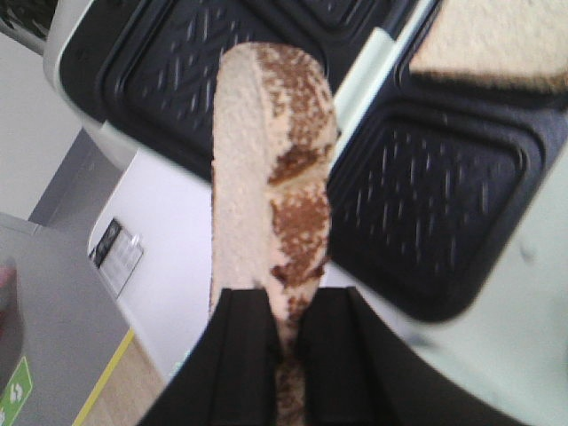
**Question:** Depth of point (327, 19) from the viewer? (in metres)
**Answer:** approximately 0.319 metres

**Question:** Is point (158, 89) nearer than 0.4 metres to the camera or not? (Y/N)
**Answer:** Y

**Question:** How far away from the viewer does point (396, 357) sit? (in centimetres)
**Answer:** approximately 8.2 centimetres

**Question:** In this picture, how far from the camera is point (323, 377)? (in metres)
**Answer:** approximately 0.081 metres

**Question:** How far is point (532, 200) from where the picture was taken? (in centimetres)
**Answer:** approximately 23.1 centimetres

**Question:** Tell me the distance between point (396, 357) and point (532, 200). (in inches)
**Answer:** approximately 7.4 inches

